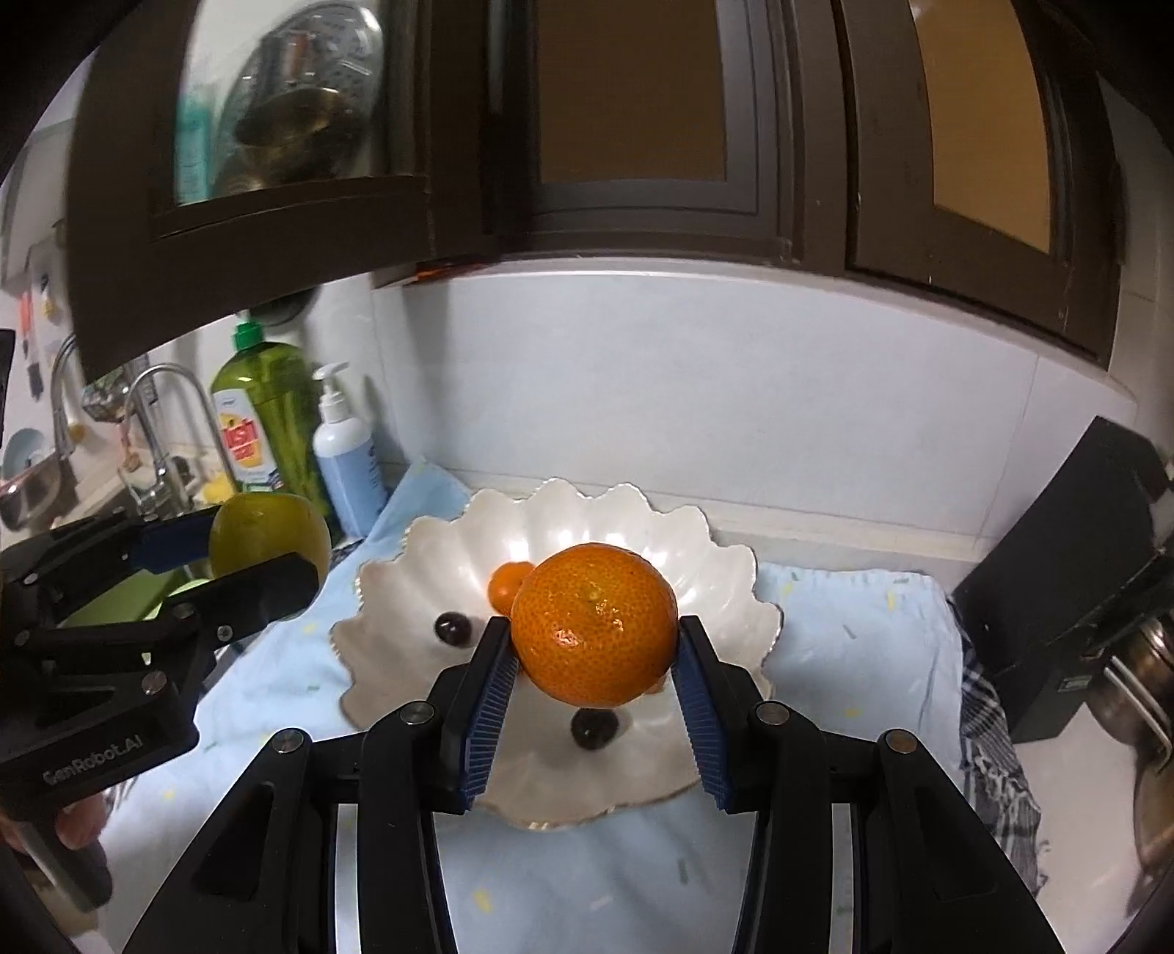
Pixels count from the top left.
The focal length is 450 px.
Tell me if the large orange @ (595, 624) would slide into a 0.09 meters opening without touching the sides. Reply YES or NO. YES
checking depth order, the green fruit @ (268, 533) or the pale blue cloth @ (844, 610) nearer the camera? the green fruit
So how far away from us is the white scalloped bowl @ (456, 544) in this picture? 0.363 meters
